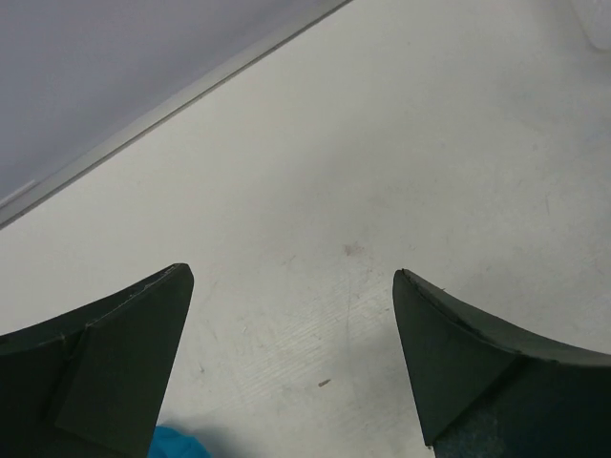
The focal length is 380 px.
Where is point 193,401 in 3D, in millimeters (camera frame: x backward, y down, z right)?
(-372, 167, -110)

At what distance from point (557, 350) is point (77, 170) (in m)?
0.536

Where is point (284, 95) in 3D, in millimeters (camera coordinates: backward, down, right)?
(-434, -159, -22)

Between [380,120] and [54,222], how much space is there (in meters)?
0.412

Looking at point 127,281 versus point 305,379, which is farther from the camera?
point 127,281

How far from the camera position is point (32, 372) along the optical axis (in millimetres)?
65

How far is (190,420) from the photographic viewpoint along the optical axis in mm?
368

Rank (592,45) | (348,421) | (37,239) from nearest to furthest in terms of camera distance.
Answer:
(348,421) < (592,45) < (37,239)

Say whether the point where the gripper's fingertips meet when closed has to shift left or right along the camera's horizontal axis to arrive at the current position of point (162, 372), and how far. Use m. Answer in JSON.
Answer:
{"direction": "left", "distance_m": 0.042}

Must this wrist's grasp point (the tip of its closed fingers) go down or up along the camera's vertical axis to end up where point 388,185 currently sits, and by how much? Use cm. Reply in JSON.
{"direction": "up", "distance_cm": 6.6}

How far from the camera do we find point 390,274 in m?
0.361

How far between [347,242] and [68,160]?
0.373 metres

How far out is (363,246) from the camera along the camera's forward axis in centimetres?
37.3

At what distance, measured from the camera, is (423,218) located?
0.366 metres

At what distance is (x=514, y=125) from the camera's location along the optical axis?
37.0 centimetres

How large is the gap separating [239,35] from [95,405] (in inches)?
18.28

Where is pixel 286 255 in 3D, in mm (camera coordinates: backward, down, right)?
(-388, 23, -17)

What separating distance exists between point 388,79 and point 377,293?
23.3cm

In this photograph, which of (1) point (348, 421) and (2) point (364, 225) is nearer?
(1) point (348, 421)

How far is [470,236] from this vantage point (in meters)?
0.353

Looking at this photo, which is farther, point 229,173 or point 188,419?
point 229,173

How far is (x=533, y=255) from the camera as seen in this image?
338 millimetres

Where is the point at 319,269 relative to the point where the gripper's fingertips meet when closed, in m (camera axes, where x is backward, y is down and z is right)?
(-0.227, 0.019, 0.021)

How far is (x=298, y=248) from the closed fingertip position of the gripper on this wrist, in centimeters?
23.7

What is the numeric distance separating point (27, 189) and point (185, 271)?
46.1 centimetres

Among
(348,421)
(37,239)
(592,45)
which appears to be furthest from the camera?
(37,239)

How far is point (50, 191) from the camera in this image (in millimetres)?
477
